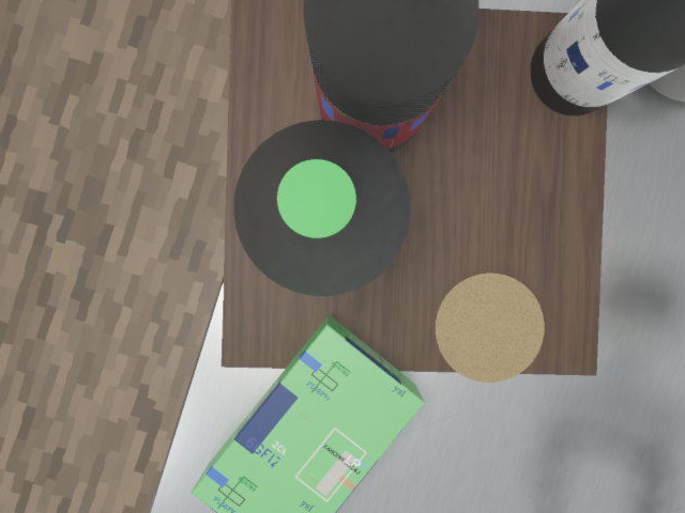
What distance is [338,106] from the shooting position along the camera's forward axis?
15.92 inches

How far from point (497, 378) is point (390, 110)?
293 mm

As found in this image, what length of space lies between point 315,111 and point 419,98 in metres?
0.233

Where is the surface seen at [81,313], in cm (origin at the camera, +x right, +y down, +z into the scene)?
(-53.4, 11.8, 142.8)

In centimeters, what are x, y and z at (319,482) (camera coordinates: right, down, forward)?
(-1.7, 16.9, 50.9)

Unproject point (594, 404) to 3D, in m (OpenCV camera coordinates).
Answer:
(0.219, 0.128, 0.578)

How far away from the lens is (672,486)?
1.901 ft

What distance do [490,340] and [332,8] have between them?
0.344m

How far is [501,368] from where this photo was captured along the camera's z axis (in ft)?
1.871

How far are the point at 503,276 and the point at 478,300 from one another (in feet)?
0.097

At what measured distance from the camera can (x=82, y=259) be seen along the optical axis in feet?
4.675

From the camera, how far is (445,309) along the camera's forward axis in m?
0.569

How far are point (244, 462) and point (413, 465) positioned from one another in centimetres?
15.3

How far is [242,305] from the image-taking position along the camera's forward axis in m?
0.573

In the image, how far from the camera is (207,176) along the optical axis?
142.1 cm

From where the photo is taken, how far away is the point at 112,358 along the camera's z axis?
1.430 meters

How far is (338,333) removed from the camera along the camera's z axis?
19.98 inches

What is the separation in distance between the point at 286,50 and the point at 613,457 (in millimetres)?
447
